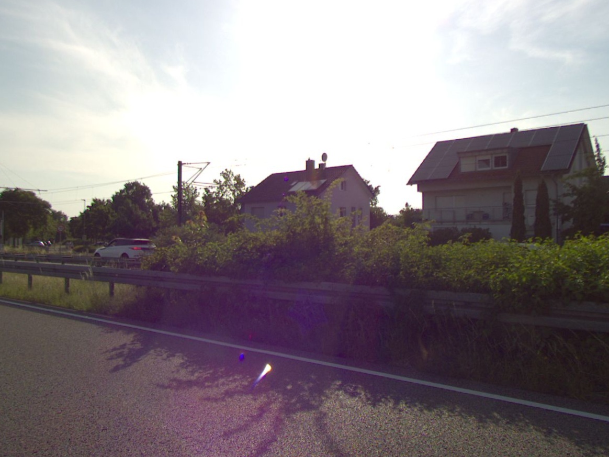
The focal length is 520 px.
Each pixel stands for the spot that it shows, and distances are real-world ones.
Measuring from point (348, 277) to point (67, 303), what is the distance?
22.6 feet

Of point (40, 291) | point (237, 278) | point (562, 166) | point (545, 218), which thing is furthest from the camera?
point (562, 166)

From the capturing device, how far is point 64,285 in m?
12.3

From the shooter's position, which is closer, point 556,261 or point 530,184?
point 556,261

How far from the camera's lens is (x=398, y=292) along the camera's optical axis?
21.4ft

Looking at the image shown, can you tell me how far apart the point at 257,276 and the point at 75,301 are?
18.2 feet

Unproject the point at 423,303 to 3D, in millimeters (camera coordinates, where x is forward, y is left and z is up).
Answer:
(6350, -1409, -868)

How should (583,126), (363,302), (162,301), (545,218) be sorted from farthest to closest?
(583,126), (545,218), (162,301), (363,302)

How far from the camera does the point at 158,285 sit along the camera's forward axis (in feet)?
31.1

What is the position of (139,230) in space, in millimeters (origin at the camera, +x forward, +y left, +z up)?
(68397, 22003, -228)

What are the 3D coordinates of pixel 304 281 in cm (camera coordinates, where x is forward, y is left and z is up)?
(742, 1, -72)

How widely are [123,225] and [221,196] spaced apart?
14.8 metres

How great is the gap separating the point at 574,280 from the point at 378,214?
72642 millimetres

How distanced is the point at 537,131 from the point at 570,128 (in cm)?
239

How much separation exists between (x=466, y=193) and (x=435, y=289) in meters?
38.4

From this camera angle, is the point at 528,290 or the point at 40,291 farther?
the point at 40,291

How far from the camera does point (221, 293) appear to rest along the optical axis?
8157 mm

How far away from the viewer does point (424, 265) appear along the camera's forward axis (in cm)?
688

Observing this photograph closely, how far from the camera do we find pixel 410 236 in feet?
27.6

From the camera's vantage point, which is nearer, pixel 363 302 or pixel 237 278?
pixel 363 302

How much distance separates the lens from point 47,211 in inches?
2984

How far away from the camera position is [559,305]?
214 inches

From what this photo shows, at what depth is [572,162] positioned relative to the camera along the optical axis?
37716 millimetres
